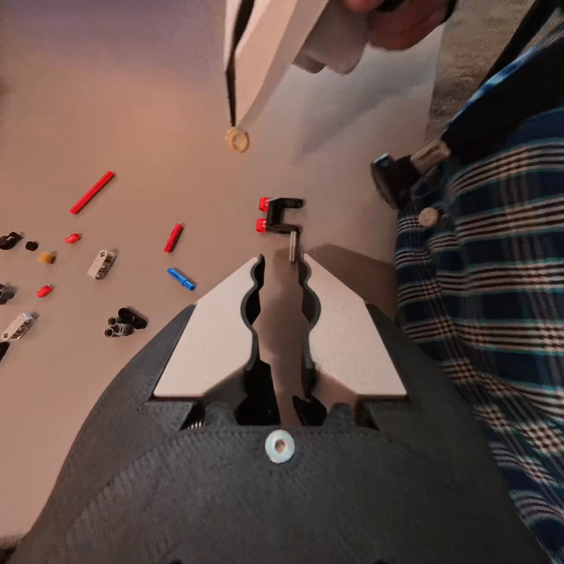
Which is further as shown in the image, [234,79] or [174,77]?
[174,77]

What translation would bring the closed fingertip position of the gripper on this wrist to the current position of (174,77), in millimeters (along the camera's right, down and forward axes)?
(-96, -166, 58)

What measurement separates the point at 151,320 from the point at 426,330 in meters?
0.178

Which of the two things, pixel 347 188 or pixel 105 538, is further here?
pixel 347 188

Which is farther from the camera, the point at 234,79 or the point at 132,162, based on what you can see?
the point at 132,162

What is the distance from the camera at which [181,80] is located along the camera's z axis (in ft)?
0.684

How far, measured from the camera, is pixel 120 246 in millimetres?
189

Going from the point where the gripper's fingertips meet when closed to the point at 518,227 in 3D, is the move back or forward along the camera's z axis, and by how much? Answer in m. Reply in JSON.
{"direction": "back", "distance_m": 0.078}

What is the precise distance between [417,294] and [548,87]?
85mm

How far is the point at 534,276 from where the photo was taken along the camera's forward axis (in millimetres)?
71

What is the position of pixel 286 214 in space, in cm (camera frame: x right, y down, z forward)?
(0.4, -4.9, 17.3)

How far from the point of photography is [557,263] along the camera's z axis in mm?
67

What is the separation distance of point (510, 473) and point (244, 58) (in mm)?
203

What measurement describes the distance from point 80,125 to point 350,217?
256 millimetres

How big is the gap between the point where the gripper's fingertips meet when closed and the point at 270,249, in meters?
0.022

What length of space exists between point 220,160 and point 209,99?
0.060 metres

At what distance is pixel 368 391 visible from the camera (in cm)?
6.3

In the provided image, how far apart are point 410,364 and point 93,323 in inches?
8.38

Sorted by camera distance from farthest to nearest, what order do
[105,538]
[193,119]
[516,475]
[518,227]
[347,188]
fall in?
[193,119], [347,188], [516,475], [518,227], [105,538]

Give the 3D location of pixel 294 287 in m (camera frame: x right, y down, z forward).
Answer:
(0.009, 0.004, 0.163)

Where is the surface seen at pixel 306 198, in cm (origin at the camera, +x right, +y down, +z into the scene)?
(1.8, -6.1, 17.3)

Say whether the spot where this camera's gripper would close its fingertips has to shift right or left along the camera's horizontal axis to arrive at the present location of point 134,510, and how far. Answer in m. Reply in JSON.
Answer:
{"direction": "left", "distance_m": 0.026}

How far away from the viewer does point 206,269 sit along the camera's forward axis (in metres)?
0.175

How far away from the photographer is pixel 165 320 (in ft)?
0.567

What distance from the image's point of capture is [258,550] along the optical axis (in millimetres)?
37

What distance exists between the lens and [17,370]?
183 millimetres

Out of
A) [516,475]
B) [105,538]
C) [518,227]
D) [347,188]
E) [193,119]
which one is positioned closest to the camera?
[105,538]
